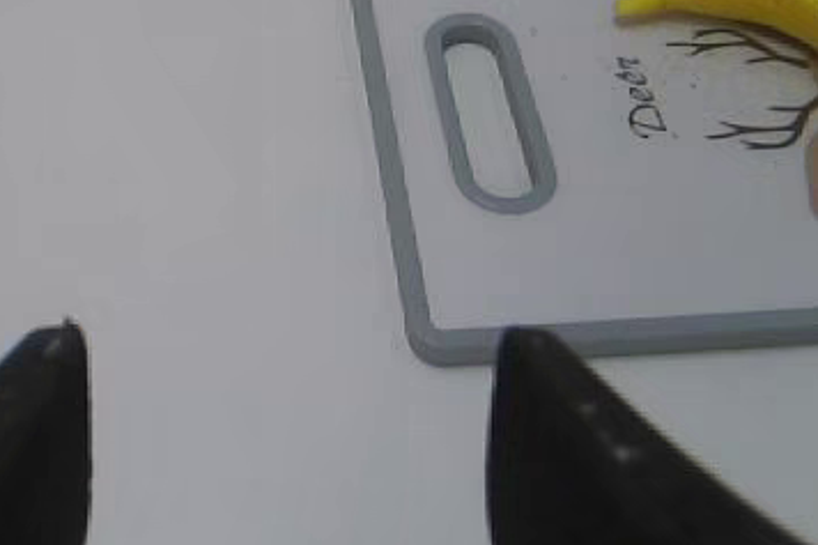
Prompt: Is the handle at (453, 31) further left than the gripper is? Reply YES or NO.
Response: NO

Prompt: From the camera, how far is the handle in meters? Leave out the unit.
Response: 0.502

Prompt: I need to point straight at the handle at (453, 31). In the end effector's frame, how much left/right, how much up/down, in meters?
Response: 0.078 right / 0.068 down

